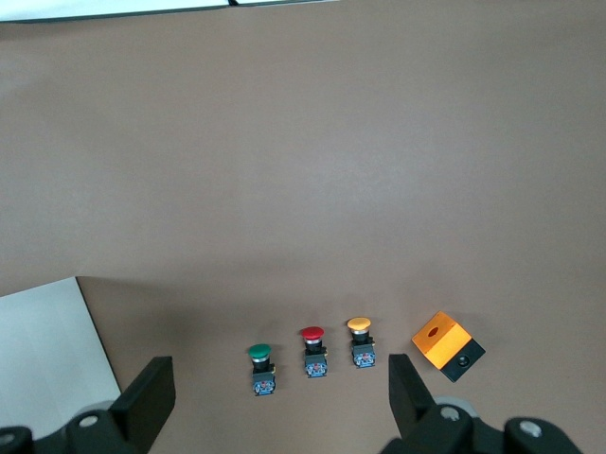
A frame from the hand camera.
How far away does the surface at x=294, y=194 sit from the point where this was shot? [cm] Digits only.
62.4
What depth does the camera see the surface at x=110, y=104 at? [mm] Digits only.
616
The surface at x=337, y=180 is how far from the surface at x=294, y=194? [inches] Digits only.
3.0
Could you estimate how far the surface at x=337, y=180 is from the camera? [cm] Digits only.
62.2
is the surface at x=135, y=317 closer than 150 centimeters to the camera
Yes.
